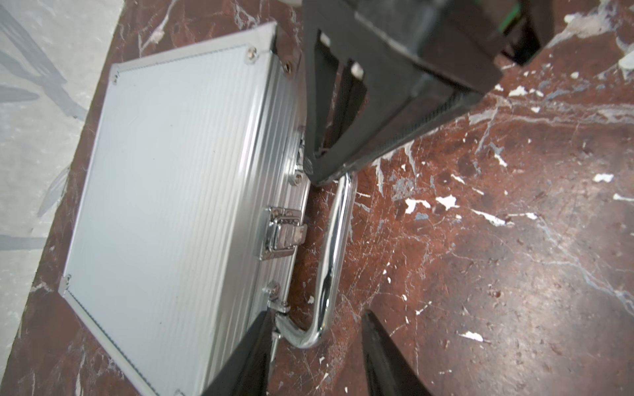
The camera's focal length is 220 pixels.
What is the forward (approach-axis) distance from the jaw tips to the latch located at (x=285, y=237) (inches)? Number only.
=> 2.0
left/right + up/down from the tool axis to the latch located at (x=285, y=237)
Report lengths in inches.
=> 0.7 to the left, 0.2 up
